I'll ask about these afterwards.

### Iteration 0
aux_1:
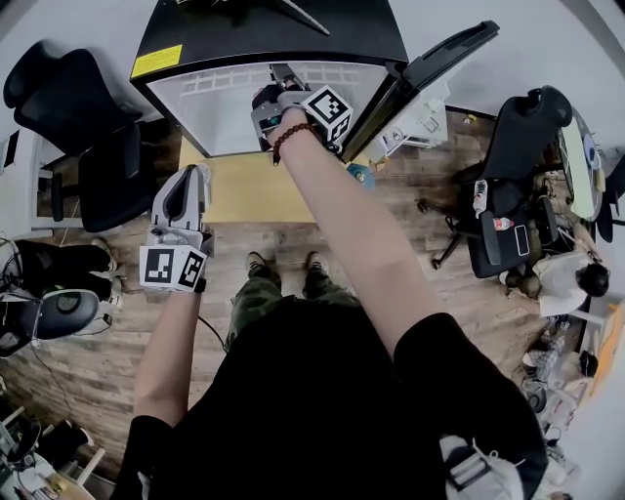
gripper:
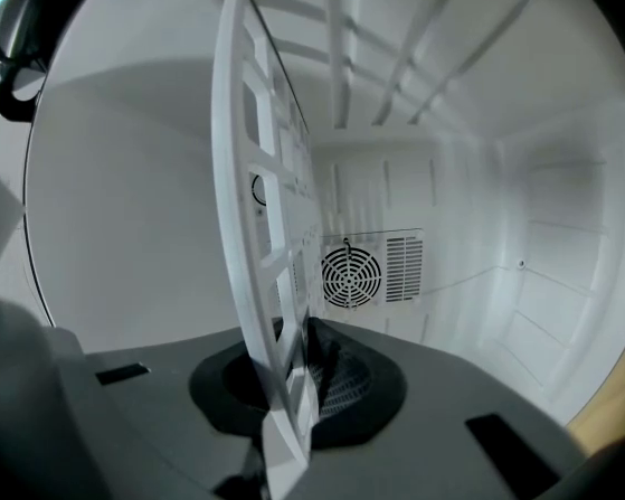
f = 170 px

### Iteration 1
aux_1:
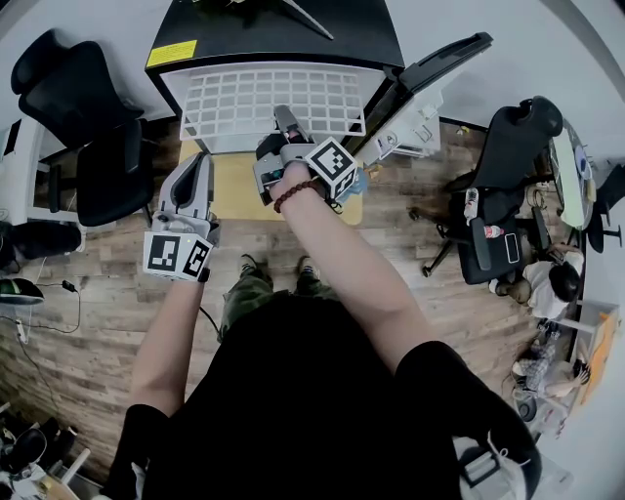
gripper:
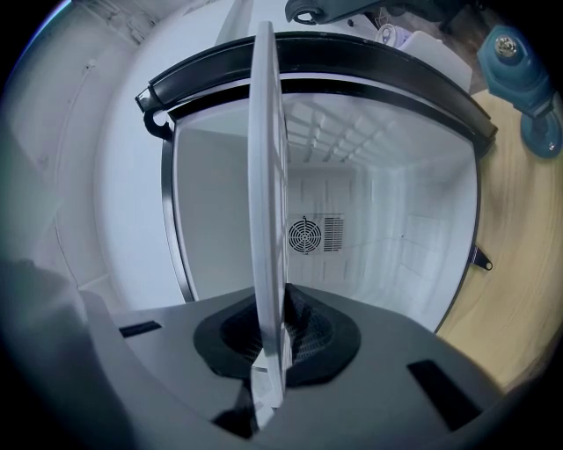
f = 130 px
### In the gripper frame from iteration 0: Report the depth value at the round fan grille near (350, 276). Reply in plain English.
I'd say 21.0 cm.

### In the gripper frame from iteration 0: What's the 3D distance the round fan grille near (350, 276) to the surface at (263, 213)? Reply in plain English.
roughly 13.6 cm

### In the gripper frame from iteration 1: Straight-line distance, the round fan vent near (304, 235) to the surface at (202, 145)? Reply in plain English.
27.4 cm or so.

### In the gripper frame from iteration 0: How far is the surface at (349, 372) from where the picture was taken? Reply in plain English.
I'd estimate 6.9 cm.

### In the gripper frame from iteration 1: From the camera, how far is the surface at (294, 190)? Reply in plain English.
Looks like 30.8 cm.

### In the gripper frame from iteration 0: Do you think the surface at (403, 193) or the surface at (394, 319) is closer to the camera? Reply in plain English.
The surface at (403, 193) is closest.

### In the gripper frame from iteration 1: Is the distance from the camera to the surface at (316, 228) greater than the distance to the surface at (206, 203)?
yes

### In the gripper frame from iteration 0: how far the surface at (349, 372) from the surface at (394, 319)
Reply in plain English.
Roughly 18.7 cm in a straight line.

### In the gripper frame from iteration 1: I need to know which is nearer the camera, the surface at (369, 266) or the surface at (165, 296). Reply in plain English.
The nearer one is the surface at (369, 266).

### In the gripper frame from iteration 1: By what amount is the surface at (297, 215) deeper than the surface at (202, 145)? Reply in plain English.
The surface at (297, 215) sits 18.3 cm further back.

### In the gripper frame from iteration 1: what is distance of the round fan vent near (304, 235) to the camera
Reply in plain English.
32.5 cm from the camera.

